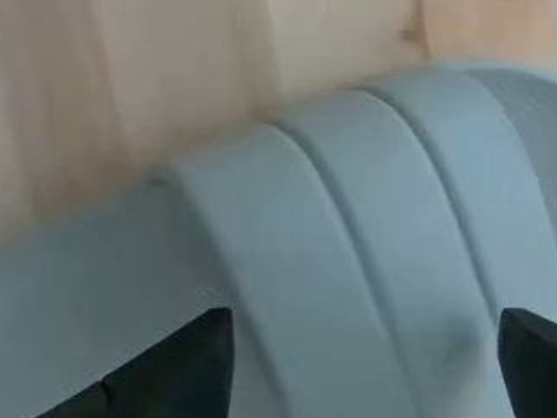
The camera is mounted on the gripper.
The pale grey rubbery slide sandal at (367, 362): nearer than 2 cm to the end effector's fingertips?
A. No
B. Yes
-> B.
